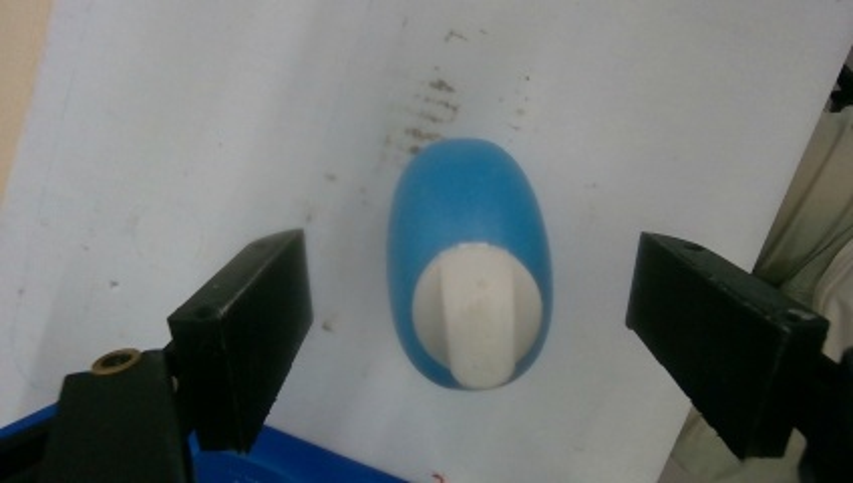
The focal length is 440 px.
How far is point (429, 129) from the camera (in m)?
0.29
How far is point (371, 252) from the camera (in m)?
0.30
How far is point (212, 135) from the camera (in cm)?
29.6
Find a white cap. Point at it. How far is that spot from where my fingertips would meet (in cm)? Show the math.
Where the fingertips would meet: at (464, 270), depth ≈ 11.4 cm
White cap: at (477, 296), depth ≈ 10.3 cm
Forward = object depth - fingertip depth = 10.3 - 11.4 = -1.1 cm
Right of the fingertips ≈ 0.2 cm
Down from the fingertips ≈ 0.5 cm
Distance = √(forward² + right² + down²) = √((-1.1)² + 0.2² + 0.5²) = 1.2 cm
